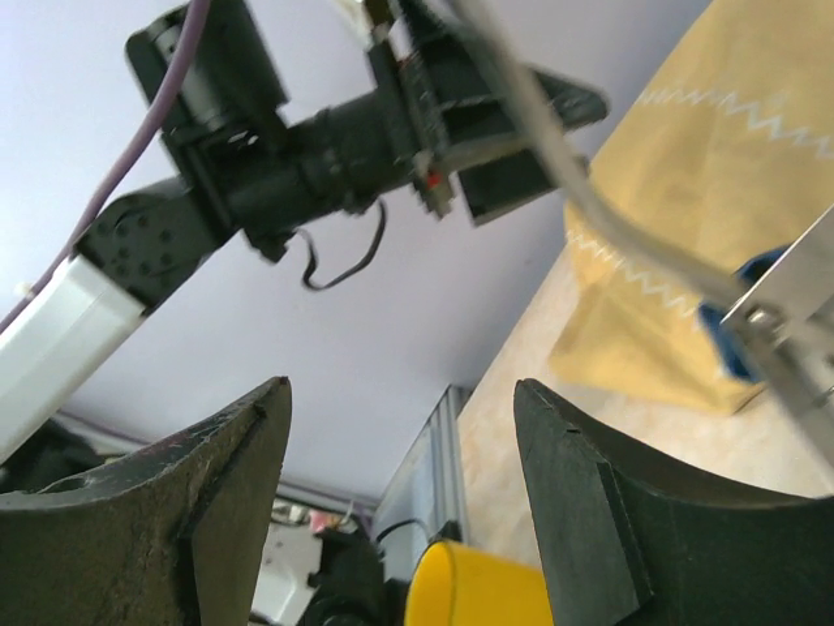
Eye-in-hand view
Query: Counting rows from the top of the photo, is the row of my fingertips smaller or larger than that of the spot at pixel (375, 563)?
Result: The row number is smaller for the fingertips.
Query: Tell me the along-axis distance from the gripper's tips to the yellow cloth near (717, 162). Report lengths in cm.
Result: 18 centimeters in the pointing direction.
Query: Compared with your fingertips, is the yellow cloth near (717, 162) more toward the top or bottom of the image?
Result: The yellow cloth near (717, 162) is nearer the top of the image than the fingertips.
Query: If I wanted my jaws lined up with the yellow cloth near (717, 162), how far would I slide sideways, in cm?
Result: Should be 18 centimeters to the right.
